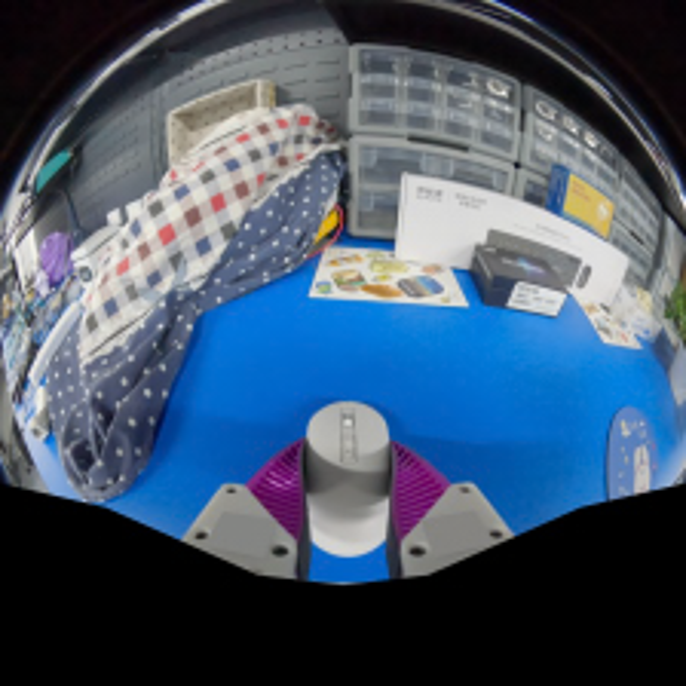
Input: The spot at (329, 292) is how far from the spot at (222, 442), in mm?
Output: 225
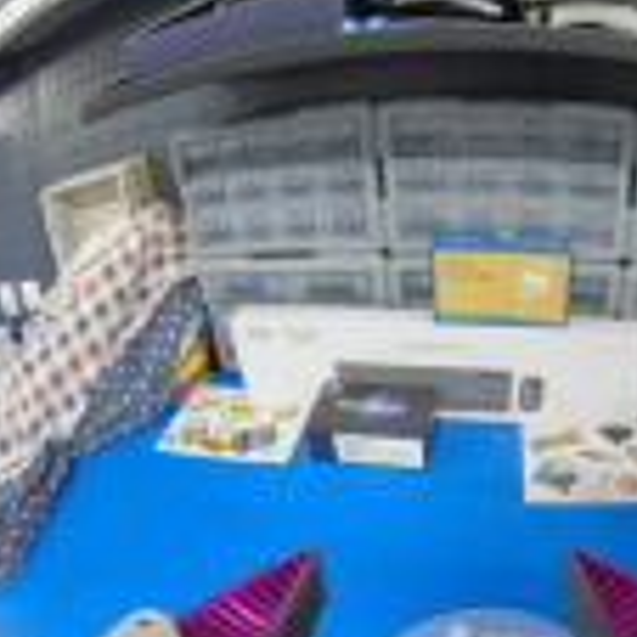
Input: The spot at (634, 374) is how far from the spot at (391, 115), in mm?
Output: 411
